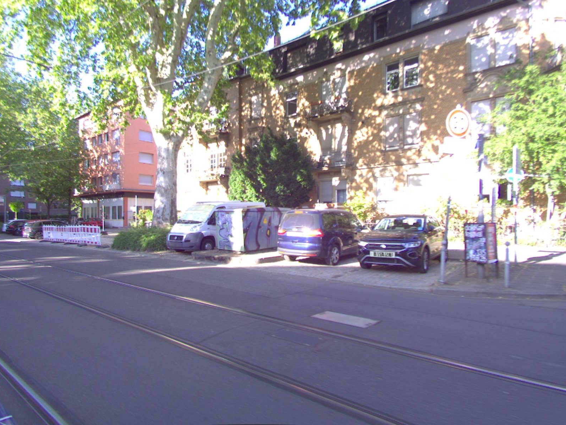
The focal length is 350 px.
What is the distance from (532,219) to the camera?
18.1 m

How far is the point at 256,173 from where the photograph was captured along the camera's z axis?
2303cm

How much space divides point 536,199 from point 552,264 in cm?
942

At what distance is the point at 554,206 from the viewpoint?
17.7 m

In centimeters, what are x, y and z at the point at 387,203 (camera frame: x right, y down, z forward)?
(655, -55, 2297)

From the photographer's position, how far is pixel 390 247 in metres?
9.57

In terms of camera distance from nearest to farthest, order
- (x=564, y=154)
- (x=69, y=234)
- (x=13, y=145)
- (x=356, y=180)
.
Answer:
1. (x=564, y=154)
2. (x=69, y=234)
3. (x=356, y=180)
4. (x=13, y=145)

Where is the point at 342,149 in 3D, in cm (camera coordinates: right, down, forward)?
(404, -421, 2454)

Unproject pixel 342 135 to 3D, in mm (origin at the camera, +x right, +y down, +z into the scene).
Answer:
(4034, -5097, 24567)

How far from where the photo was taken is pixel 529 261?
1110 cm

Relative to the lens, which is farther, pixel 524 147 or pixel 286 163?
pixel 286 163

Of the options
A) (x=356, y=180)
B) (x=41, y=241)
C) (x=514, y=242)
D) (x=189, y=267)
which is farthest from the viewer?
(x=41, y=241)

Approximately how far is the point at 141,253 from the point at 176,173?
4775mm

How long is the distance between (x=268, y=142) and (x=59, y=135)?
24.0 meters

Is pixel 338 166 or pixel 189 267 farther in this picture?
pixel 338 166

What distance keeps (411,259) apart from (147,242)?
433 inches

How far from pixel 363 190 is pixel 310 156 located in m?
4.77

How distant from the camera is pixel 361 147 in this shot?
77.4 ft

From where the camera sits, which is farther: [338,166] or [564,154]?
[338,166]

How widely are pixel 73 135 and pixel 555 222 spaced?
145 feet

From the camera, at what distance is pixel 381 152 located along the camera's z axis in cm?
2271

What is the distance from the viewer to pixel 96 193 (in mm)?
47014

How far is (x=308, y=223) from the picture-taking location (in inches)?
422
